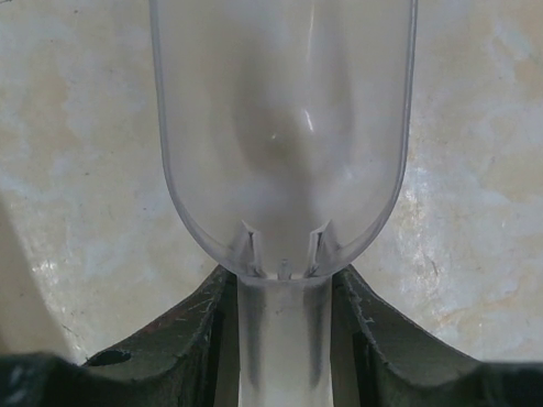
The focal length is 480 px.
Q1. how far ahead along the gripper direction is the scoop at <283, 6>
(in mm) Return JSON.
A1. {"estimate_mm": 60}

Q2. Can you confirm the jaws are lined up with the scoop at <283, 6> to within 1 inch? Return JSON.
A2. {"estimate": false}

